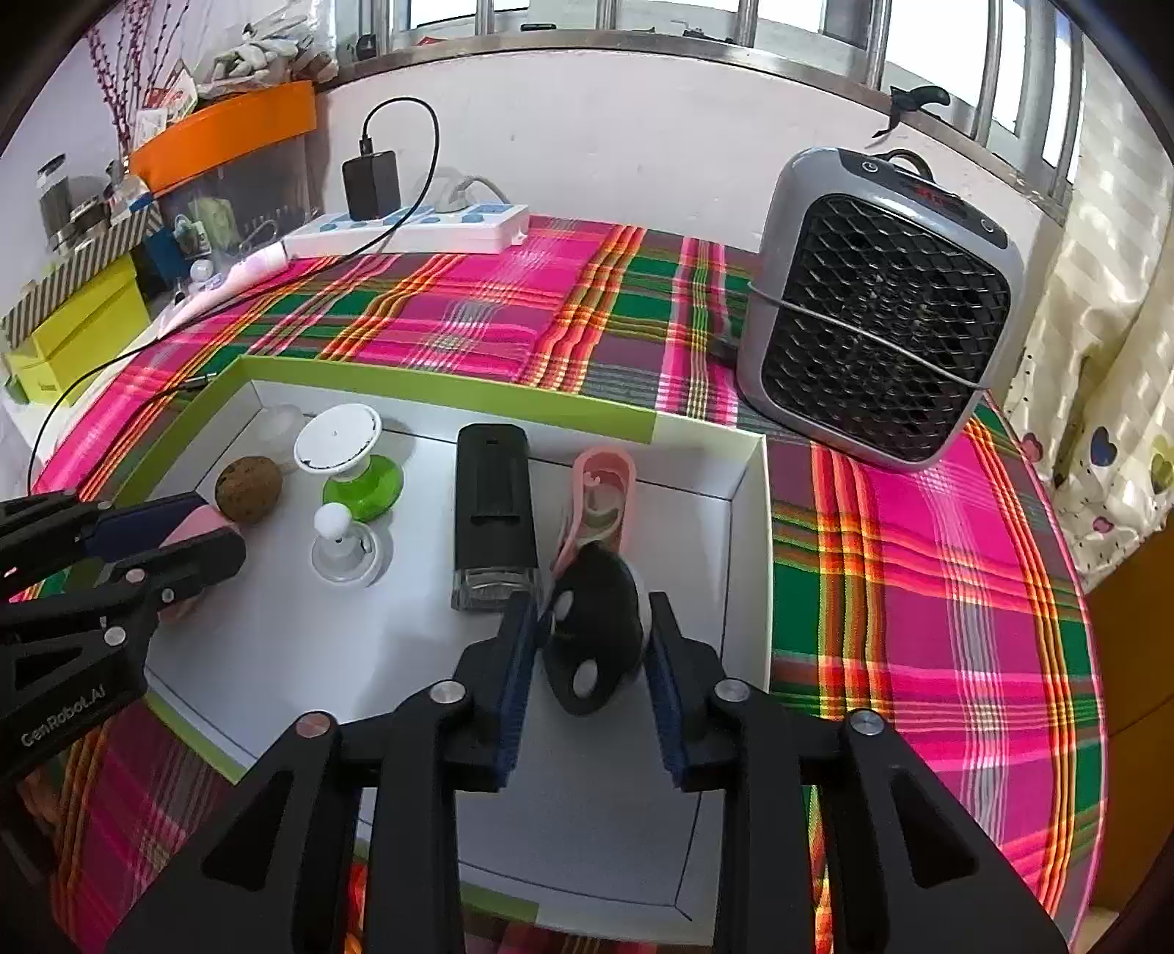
Query: Before the grasp: does the black box fit within a 0.01 m grip aperture?
Result: no
Query: What's the depth of the pink case in this frame (meters)? Just the number.
Result: 0.15
Query: Could you estimate how far the grey heater is from the camera (meters)? Just the number.
Result: 0.13
Query: What distance separates the black box from the camera (meters)? Just the number.
Result: 0.13
